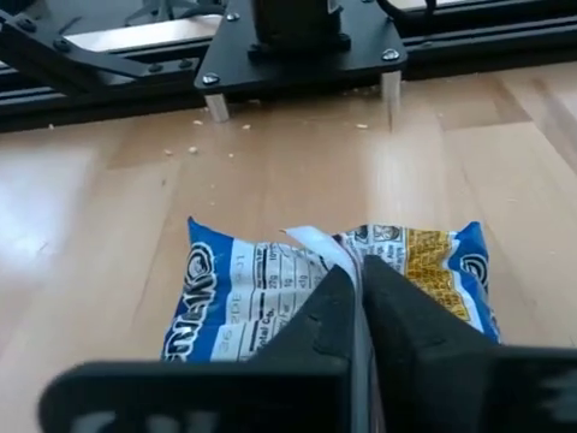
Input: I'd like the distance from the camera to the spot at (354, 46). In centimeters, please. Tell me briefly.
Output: It's roughly 25.9 cm from the lens.
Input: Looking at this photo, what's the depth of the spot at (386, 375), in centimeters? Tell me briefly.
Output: The depth is 7.7 cm.
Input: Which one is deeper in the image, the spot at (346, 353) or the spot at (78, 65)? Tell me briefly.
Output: The spot at (78, 65) is further.
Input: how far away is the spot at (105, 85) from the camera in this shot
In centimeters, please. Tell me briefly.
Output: Close to 28.7 cm.
